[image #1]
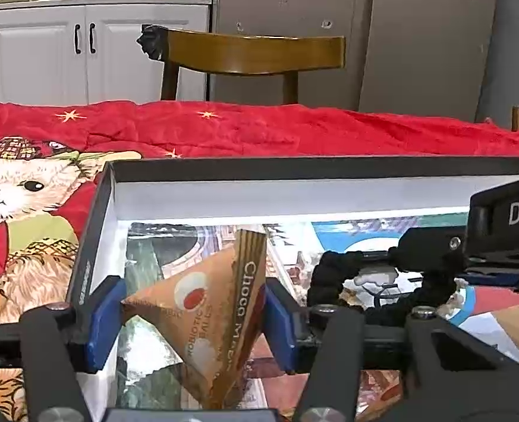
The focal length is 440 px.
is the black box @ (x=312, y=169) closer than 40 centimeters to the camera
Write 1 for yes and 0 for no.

1

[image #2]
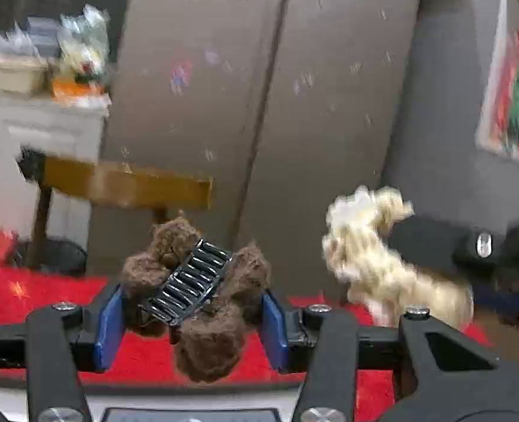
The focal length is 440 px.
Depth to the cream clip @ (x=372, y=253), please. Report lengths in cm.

17.4 centimeters.

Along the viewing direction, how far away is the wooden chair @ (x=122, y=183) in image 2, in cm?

94.7 centimeters.

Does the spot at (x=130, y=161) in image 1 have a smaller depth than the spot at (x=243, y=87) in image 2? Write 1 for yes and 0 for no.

1

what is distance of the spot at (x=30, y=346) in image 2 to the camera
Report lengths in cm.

7.9 centimeters.

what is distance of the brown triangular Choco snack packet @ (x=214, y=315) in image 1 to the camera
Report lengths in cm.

13.2 centimeters.

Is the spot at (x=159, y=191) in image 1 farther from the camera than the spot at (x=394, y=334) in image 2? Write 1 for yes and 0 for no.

1

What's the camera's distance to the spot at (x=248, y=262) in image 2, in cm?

14.4 centimeters.

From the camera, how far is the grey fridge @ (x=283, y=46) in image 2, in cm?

125.9 centimeters.

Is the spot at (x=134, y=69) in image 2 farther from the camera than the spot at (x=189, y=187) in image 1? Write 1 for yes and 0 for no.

1

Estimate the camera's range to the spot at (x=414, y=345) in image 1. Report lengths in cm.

8.7 centimeters.

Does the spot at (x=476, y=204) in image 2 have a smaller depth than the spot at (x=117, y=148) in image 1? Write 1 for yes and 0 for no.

0

